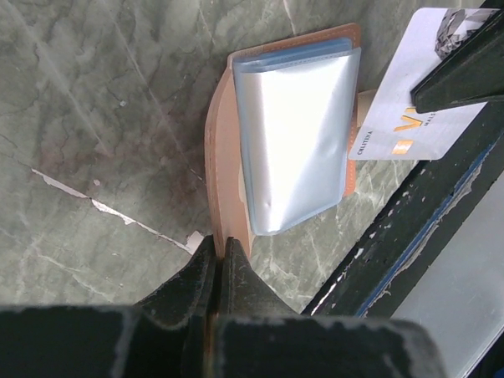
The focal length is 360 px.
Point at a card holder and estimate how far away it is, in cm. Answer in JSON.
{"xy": [296, 81], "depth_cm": 16.7}
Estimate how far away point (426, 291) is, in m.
0.384
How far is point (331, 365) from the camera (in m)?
0.031
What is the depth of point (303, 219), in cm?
21.2
